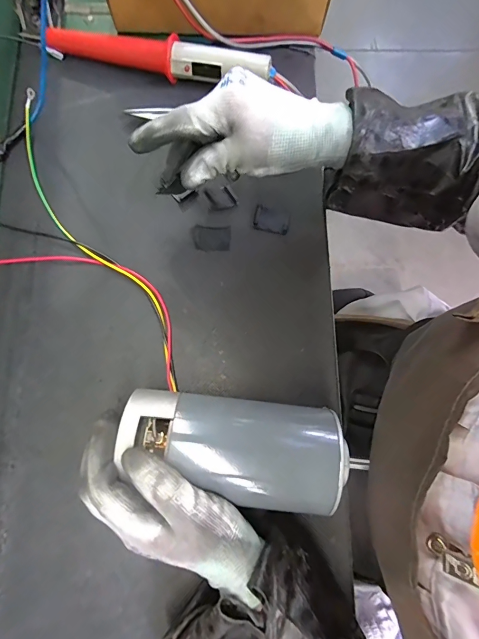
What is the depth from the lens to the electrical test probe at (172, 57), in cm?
39.2
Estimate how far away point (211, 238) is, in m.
0.37
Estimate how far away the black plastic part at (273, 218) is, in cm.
38.1
